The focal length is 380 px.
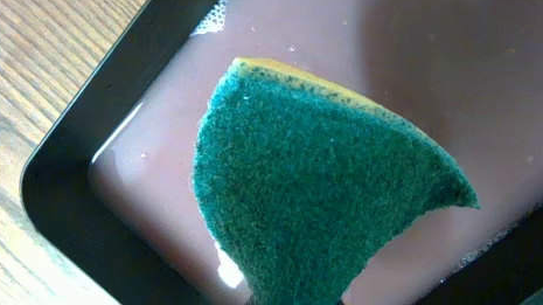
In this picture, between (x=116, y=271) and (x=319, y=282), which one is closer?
(x=319, y=282)

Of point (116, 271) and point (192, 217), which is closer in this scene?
point (116, 271)

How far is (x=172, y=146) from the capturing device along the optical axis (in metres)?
0.200

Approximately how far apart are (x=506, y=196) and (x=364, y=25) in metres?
0.106

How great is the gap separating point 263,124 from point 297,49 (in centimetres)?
12.5

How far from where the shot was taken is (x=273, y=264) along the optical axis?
0.069 meters

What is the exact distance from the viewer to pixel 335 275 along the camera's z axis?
0.070 m

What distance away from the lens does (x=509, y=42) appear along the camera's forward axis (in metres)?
0.163

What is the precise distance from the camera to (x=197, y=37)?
7.35 inches

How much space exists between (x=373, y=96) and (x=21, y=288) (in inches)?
9.35

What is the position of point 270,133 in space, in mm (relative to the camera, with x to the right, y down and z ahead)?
(0, -3, 63)

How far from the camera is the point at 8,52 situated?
0.208m

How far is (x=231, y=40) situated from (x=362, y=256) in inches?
5.52

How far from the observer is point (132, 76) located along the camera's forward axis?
17.7 cm

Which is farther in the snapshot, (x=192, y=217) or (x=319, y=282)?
(x=192, y=217)

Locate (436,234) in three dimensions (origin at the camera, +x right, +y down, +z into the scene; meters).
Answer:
(0.083, 0.041, 0.184)

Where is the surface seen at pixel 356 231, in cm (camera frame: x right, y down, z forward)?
(1.6, 1.4, 6.8)

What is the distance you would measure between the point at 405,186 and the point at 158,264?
0.173 m

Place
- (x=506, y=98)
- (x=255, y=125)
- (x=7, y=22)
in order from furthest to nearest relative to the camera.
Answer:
(x=7, y=22) > (x=506, y=98) > (x=255, y=125)

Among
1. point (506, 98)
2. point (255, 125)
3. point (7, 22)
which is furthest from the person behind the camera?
point (7, 22)

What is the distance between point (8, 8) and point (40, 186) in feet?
0.315

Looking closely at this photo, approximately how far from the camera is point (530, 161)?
17.0 cm

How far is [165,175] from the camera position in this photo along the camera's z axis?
204 mm
